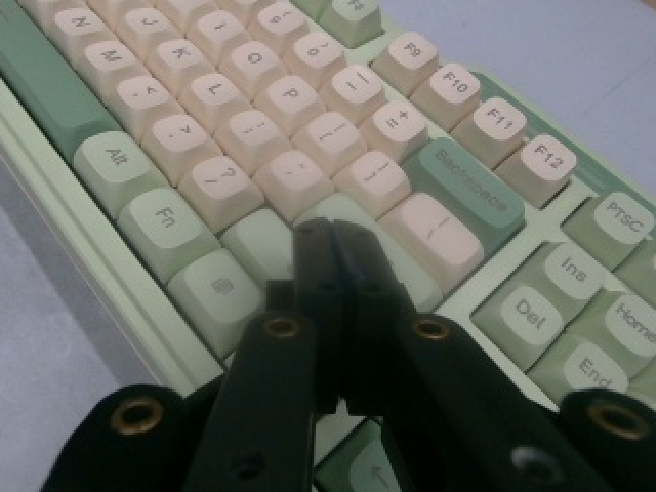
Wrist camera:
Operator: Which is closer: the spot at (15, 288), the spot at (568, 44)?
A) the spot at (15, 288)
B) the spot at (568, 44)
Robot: A
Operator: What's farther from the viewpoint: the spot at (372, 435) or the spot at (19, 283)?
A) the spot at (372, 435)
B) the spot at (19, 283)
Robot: B
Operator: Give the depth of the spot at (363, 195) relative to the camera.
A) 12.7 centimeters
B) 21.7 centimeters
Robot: A
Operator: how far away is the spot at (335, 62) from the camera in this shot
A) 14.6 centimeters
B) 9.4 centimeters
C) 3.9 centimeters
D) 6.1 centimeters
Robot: A
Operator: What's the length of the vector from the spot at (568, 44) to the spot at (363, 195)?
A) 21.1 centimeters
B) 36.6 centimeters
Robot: A
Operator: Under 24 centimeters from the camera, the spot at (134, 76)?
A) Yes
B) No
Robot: A
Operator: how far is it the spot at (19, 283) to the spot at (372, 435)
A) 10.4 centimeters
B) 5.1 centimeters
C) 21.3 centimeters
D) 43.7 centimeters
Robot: A
